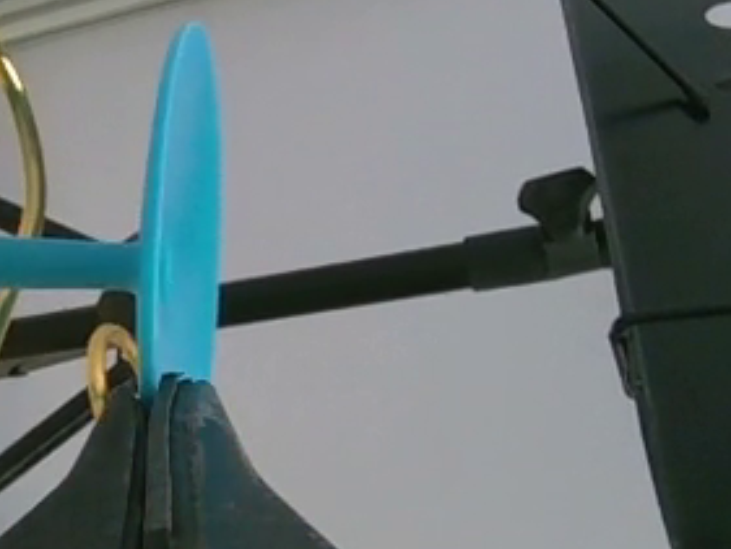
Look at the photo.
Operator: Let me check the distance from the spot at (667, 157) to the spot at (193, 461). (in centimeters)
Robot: ~31.9 cm
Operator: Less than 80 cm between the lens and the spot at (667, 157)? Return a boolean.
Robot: True
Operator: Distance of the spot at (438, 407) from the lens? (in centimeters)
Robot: ~73.1 cm
